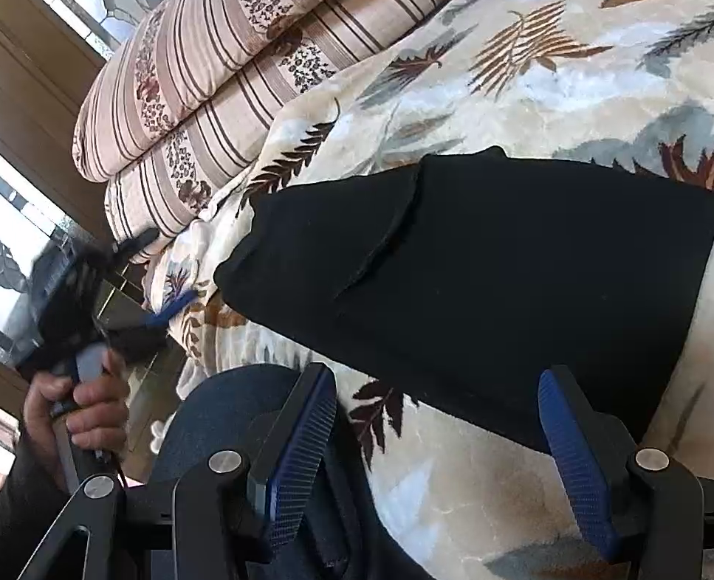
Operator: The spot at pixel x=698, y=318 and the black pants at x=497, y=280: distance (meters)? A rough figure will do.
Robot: Around 0.10 m
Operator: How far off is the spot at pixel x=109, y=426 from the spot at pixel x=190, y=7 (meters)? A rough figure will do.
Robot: Around 0.65 m
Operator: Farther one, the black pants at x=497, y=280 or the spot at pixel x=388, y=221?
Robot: The spot at pixel x=388, y=221
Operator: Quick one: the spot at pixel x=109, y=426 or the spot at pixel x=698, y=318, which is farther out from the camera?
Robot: The spot at pixel x=109, y=426
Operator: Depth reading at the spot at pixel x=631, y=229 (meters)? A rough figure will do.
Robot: Around 0.17 m
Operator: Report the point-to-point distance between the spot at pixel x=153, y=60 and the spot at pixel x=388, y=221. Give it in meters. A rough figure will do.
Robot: Around 0.64 m
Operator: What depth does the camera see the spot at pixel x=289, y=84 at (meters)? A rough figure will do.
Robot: Around 0.62 m
